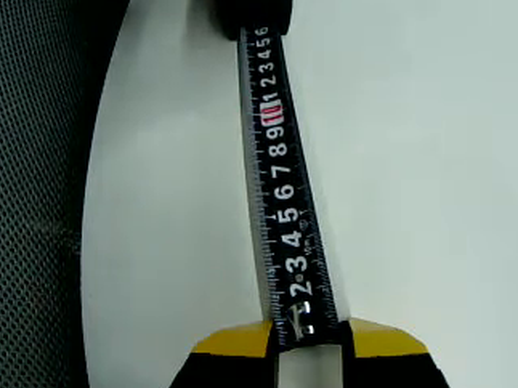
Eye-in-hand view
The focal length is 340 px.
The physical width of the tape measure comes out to 2.5 cm.
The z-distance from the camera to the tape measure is 13.5 cm.
